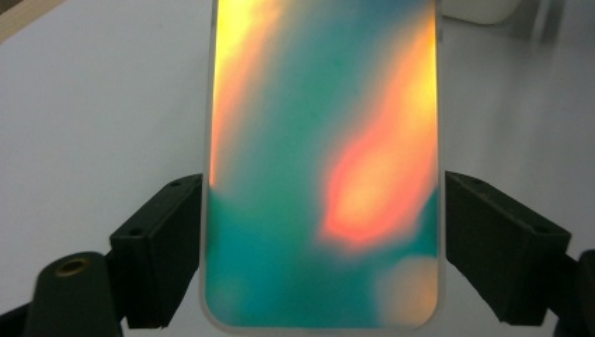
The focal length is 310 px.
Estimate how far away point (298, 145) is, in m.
0.084
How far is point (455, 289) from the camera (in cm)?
15.1
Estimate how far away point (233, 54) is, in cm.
8.7
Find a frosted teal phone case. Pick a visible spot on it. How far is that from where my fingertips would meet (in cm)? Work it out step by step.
Where the fingertips would meet: at (323, 189), depth: about 11.4 cm
Frosted teal phone case: at (320, 233), depth: about 8.2 cm
Ahead = object depth - fingertip depth = 8.2 - 11.4 = -3.2 cm
Right of the fingertips: about -0.3 cm
Down from the fingertips: about 1.0 cm
Distance = sqrt(ahead^2 + right^2 + down^2) = sqrt((-3.2)^2 + (-0.3)^2 + 1.0^2) = 3.4 cm
